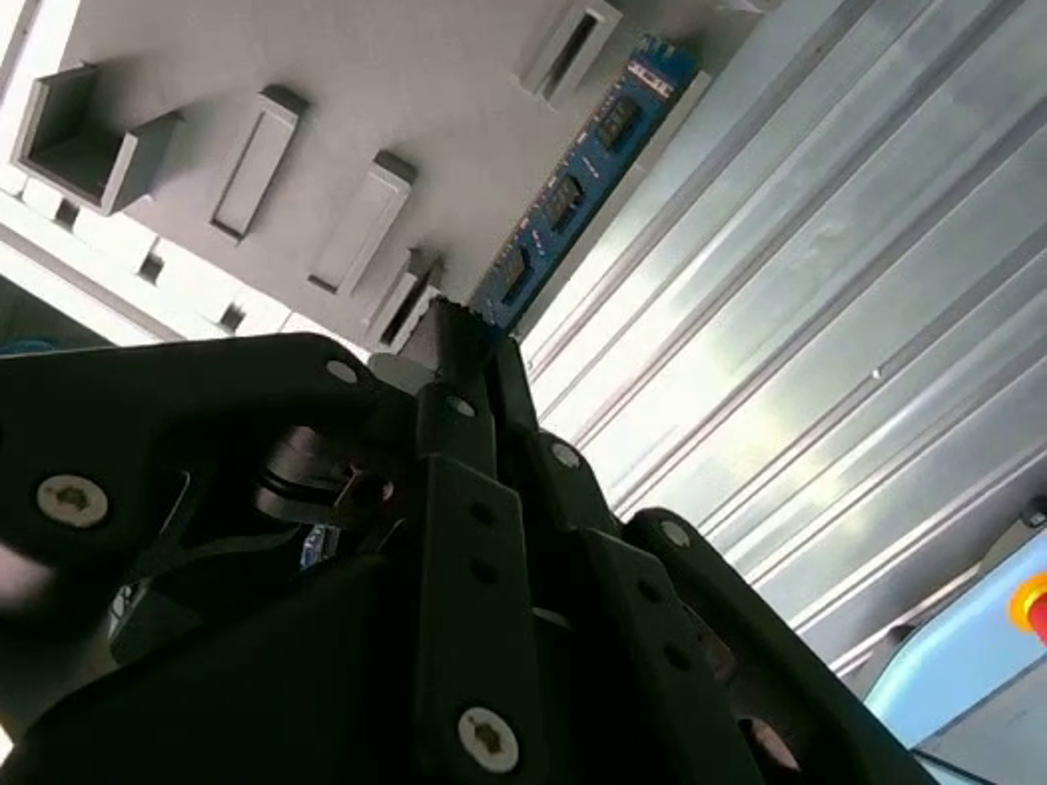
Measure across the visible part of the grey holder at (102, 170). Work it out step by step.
Physical span ≈ 4.8 cm
Opposite edges: (28, 102), (154, 174)
Span in the image = √((154 − 28)² + (174 − 102)²) = 145 px
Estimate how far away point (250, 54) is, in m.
0.28
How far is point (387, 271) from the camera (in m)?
0.32
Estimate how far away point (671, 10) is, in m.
0.27
